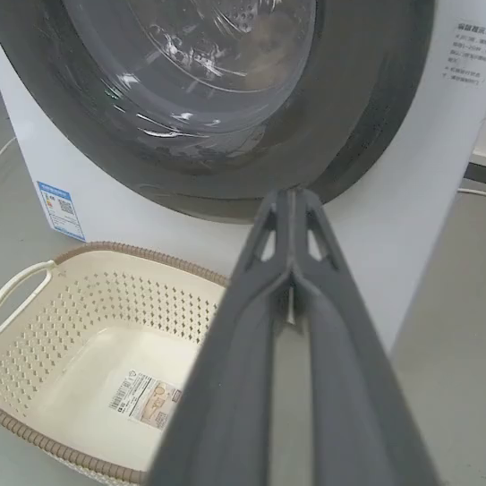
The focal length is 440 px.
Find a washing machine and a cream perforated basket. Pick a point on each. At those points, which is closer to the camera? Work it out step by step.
Washing machine: at (249, 12), depth: about 43.3 cm
Cream perforated basket: at (98, 341), depth: about 63.8 cm
Depths: 43.3 < 63.8
Closer: washing machine
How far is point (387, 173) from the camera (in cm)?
43.4
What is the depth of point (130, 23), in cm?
50.7
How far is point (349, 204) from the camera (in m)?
0.47
